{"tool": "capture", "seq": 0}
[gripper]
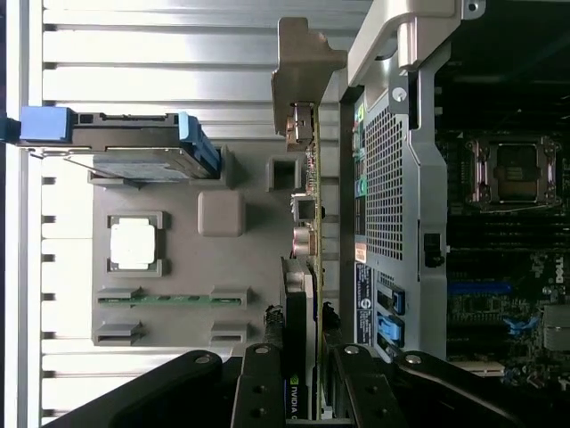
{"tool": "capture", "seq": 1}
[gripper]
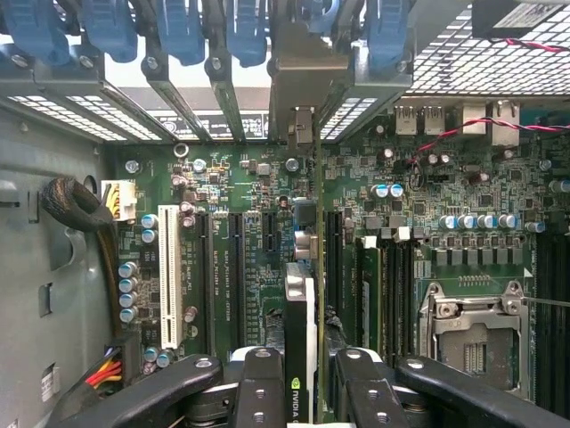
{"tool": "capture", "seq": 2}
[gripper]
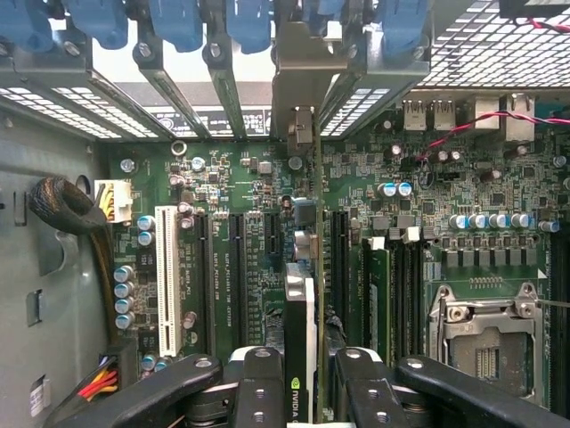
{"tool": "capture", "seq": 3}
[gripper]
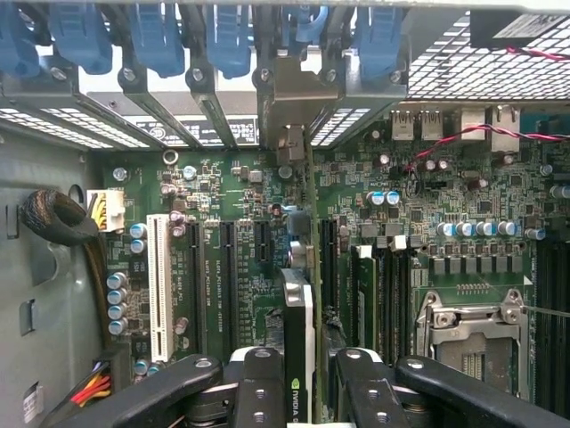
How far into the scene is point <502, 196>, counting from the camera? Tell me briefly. About 22.6 cm from the camera.
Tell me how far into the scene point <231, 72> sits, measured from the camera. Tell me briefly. 10.2 cm.
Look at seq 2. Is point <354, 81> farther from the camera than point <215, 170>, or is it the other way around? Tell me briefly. My answer is point <215, 170>.
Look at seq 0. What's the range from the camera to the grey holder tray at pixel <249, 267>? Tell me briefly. Depth: 36.2 cm.
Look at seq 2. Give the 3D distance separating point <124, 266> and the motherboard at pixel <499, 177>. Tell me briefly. They're about 23.7 cm apart.
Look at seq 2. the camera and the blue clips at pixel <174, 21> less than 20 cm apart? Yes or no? Yes.
